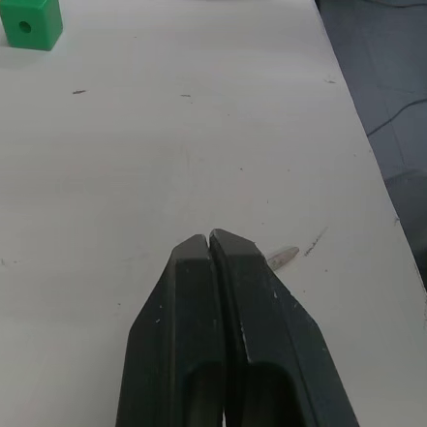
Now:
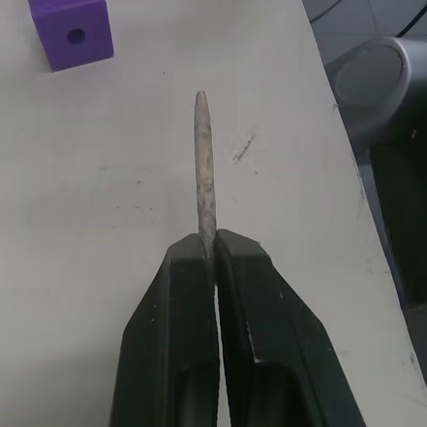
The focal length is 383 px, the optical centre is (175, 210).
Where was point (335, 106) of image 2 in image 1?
[397, 219]
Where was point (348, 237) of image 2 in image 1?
[415, 344]
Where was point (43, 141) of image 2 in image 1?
[130, 213]
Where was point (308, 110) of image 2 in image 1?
[371, 220]
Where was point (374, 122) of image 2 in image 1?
[415, 246]
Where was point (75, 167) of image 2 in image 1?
[157, 239]
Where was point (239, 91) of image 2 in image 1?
[308, 195]
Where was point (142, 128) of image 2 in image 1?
[220, 214]
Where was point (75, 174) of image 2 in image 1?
[156, 246]
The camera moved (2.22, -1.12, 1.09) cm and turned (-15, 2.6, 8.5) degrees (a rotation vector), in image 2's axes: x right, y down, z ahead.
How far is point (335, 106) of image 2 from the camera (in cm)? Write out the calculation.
In image 1: (397, 219)
Lens distortion: small
Corrected for the turn = (397, 219) rotated by (15, -2.6, -8.5) degrees = (374, 86)
Disparity in x = 374 - 335 = 39 px
Pixels from centre = 374 - 175 = 199 px
Depth = (focal length * move right - pixels from centre * move ahead) / disparity = (383 * 2.22 - 199 * 1.09) / 39 = (850.26 - 216.91) / 39 = 633.35 / 39 = 16.2 cm
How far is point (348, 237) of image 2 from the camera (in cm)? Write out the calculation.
In image 1: (415, 344)
Lens distortion: small
Corrected for the turn = (415, 344) rotated by (15, -2.6, -8.5) degrees = (391, 204)
Disparity in x = 391 - 348 = 43 px
Pixels from centre = 391 - 175 = 216 px
Depth = (focal length * move right - pixels from centre * move ahead) / disparity = (383 * 2.22 - 216 * 1.09) / 43 = (850.26 - 235.44) / 43 = 614.82 / 43 = 14.3 cm
